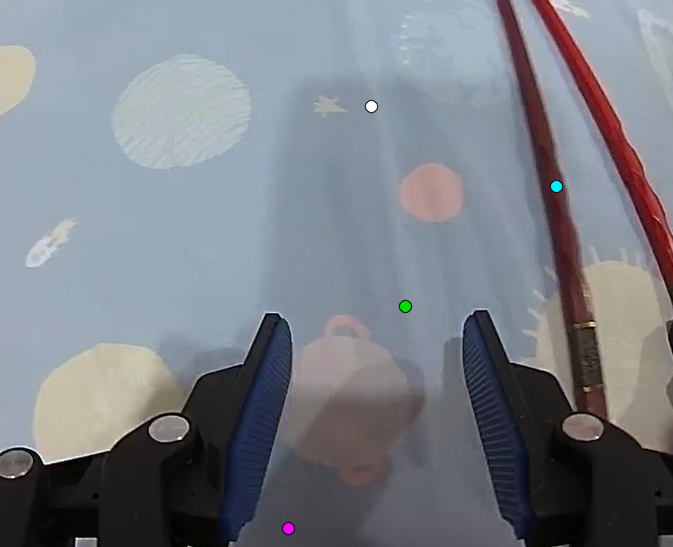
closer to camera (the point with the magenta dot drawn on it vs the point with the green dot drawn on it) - the point with the magenta dot drawn on it
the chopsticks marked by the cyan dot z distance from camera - 15.8 cm
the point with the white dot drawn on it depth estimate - 16.9 cm
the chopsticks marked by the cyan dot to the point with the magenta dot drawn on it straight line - 12.6 cm
